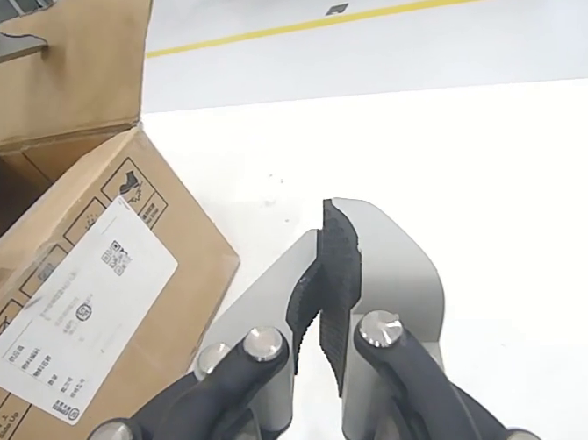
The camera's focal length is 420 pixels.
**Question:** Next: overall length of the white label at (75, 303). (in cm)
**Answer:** 12.4 cm, roughly.

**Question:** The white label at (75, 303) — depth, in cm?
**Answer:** 24.4 cm from the camera.

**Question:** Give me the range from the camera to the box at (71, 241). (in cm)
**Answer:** The depth is 24.4 cm.

